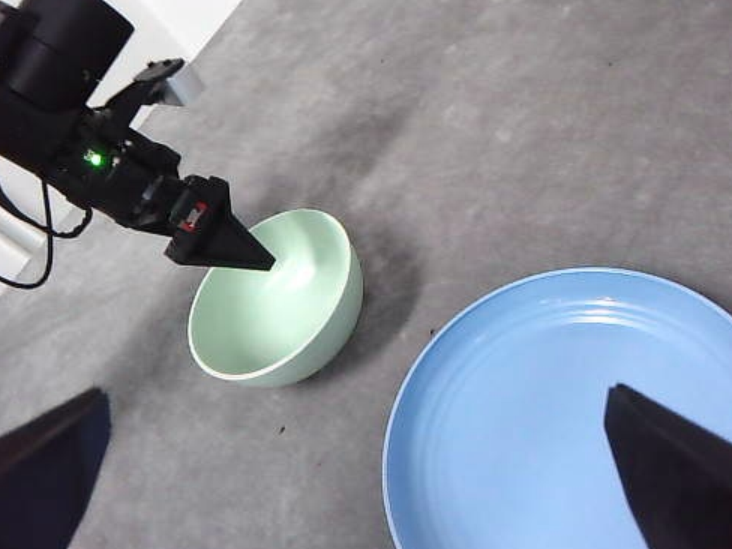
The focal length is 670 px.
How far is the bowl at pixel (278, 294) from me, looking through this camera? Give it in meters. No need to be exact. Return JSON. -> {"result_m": 0.53}
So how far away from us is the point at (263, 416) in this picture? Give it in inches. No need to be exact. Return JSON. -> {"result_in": 19}
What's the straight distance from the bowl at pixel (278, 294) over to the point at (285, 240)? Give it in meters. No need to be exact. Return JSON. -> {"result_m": 0.04}
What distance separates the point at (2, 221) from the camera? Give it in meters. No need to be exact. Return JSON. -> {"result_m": 1.36}
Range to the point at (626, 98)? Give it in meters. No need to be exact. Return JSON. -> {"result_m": 0.46}
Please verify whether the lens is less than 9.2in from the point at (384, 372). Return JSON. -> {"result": false}
